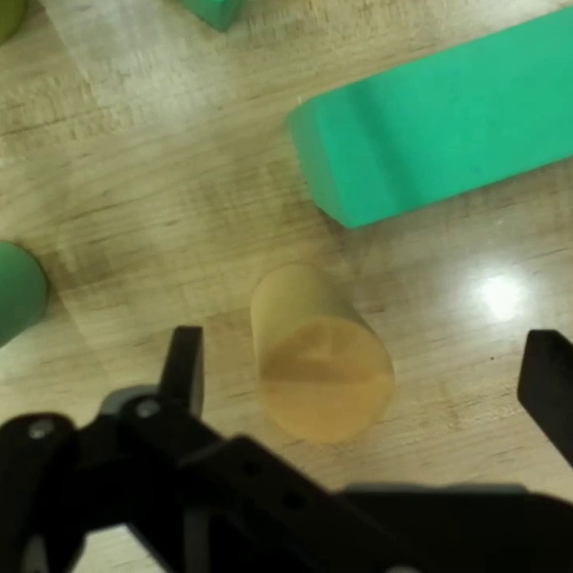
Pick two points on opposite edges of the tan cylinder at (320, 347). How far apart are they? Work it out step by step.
Actual size ≈ 3.5 cm
Edge pixels: (260, 394), (361, 317)
Size in the image = √((361 - 260)² + (394 - 317)²) = 127 px
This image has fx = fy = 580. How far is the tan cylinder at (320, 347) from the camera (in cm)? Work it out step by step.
Distance from the camera = focal length × actual size / size in the image = 580 × 3.5 / 127 = 16.0 cm
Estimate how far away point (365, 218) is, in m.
0.156
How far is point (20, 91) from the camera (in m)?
0.219
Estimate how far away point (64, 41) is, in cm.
21.6
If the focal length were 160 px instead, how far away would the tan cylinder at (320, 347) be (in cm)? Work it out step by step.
Distance from the camera = focal length × actual size / size in the image = 160 × 3.5 / 127 = 4.4 cm
